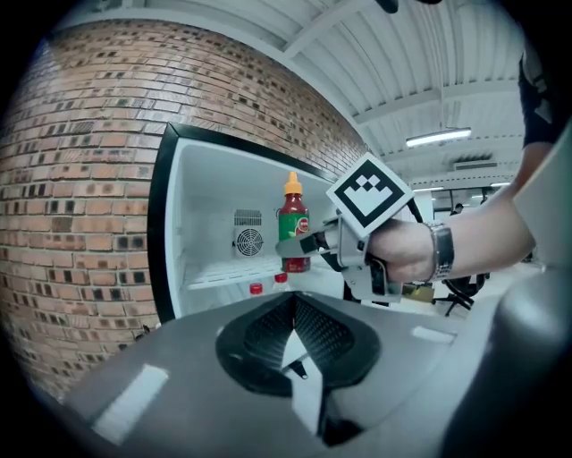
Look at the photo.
Tell me by how much the surface at (390, 165) is farther from the camera than the surface at (378, 242).
1. 4.855 m
2. 7.794 m
3. 3.024 m
4. 12.514 m
Answer: 3
How far does the camera sit from the surface at (348, 242)?
1. 0.488 m
2. 0.133 m
3. 0.255 m
Answer: 2
Identify the one closer to the camera: the surface at (324, 166) or the surface at (260, 227).
1. the surface at (324, 166)
2. the surface at (260, 227)
Answer: 2
I need to know which of the surface at (390, 184) and the surface at (181, 311) is farther from the camera.
1. the surface at (390, 184)
2. the surface at (181, 311)
Answer: 2
Distance of the surface at (390, 165) relative to the surface at (260, 227)?
1. 8.061 m
2. 14.779 m
3. 4.396 m
Answer: 3
